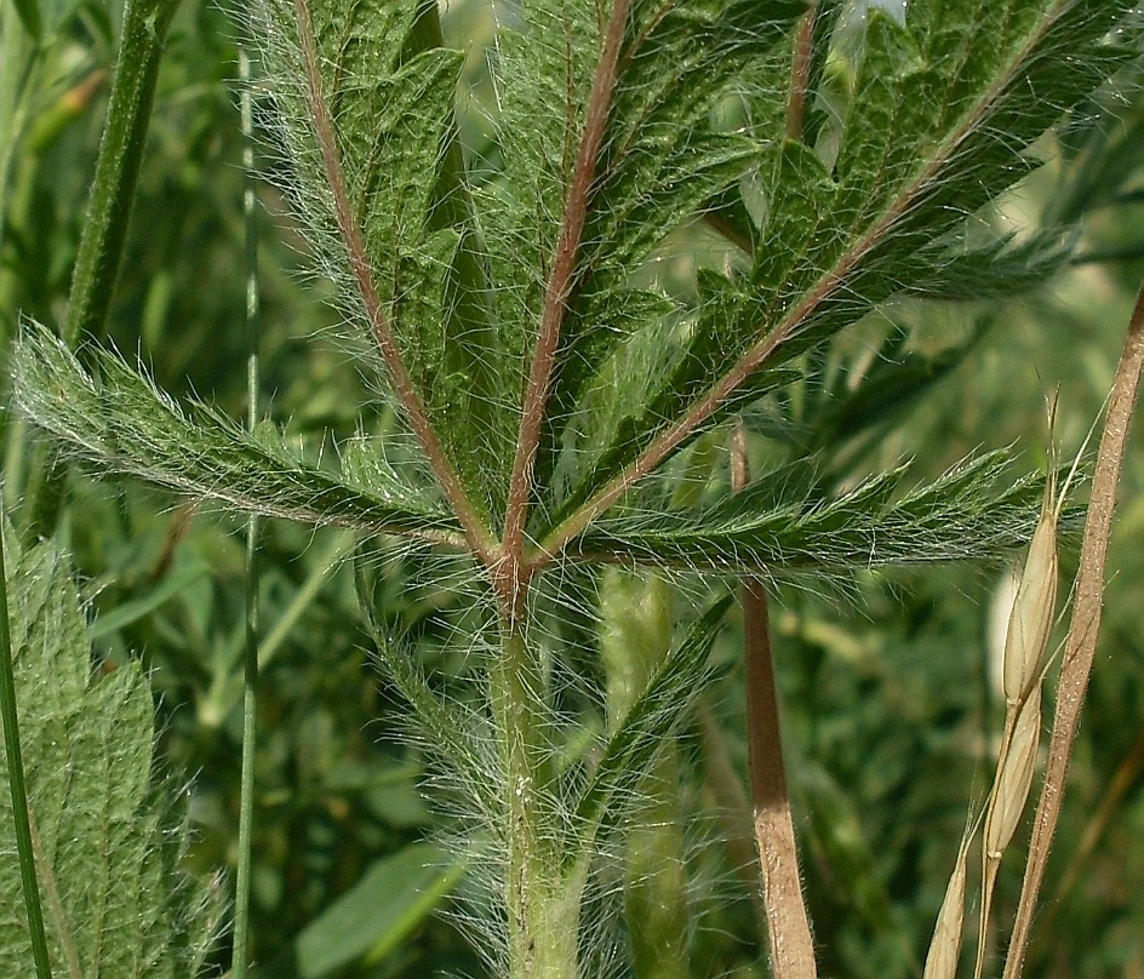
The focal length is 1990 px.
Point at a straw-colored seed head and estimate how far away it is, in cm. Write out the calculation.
Position in the image: (1031, 612)
Opposite edges: (1014, 702), (1051, 508)
Apparent span = √((1051 - 1014)² + (702 - 508)²) = 197 px
True span ≈ 1.3 cm
Distance = focal length · true span / apparent span = 1990 · 1.3 / 197 = 13.1 cm
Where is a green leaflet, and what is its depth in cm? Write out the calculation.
Position in the image: (831, 524)
Opposite edges: (570, 545), (1035, 502)
Apparent span = √((1035 - 570)² + (545 - 502)²) = 467 px
True span ≈ 3.1 cm
Distance = focal length · true span / apparent span = 1990 · 3.1 / 467 = 13.2 cm
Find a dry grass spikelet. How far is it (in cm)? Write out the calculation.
Position in the image: (1013, 778)
Opposite edges: (991, 860), (1039, 687)
Apparent span = √((1039 - 991)² + (860 - 687)²) = 180 px
True span ≈ 1.2 cm
Distance = focal length · true span / apparent span = 1990 · 1.2 / 180 = 13.3 cm
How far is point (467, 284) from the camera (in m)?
0.134
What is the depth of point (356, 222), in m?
0.127
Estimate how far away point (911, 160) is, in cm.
11.9
